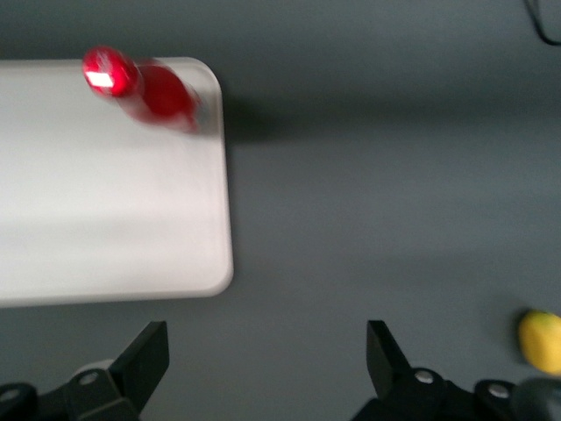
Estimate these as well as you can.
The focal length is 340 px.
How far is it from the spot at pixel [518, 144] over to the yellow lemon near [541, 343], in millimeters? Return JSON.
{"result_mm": 243}
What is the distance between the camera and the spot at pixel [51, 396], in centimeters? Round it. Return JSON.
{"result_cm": 10}
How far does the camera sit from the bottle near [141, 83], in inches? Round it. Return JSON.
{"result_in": 9}
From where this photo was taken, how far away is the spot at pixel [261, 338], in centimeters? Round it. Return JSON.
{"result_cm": 42}
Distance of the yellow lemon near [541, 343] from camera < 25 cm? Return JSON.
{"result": false}
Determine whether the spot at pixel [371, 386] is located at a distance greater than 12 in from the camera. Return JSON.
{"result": true}
